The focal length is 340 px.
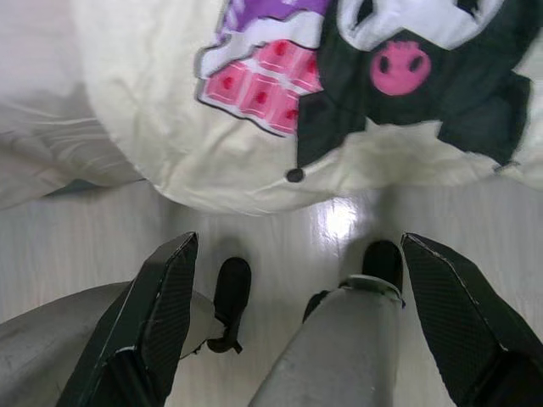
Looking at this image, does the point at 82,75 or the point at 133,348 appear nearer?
the point at 133,348

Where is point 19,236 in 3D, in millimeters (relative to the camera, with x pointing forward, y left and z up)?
(1053, 762, -113)

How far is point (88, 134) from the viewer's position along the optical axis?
37.3 centimetres

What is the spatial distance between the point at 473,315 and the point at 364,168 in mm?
207

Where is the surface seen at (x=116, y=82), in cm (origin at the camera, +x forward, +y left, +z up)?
(29.2, 12.9, 9.9)

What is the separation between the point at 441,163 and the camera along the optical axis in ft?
0.843

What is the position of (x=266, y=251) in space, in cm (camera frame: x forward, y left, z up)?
(75.6, 0.6, -11.3)

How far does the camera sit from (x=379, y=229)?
2.208 feet

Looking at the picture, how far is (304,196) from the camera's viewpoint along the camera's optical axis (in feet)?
1.027

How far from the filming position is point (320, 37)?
0.241m

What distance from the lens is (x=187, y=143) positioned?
0.315m

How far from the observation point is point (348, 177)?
0.282 metres

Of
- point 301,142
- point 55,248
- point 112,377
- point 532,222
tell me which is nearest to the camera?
point 112,377

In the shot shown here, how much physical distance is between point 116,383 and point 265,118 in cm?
23.3

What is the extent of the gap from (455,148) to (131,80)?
26.0 cm

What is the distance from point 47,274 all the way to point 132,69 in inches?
38.64

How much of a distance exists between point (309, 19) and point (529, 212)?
58.7cm

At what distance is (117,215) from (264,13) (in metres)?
0.802

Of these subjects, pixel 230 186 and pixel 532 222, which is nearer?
pixel 230 186

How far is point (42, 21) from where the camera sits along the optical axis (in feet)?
1.027

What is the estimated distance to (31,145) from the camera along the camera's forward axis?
386 millimetres

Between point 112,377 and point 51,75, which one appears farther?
point 51,75

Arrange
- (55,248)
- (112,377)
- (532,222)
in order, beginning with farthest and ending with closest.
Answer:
(55,248) > (532,222) > (112,377)
